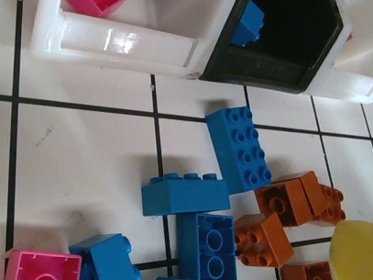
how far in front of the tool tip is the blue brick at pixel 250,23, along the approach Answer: 23.6 cm
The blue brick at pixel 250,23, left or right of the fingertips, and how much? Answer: right: 8.6 cm
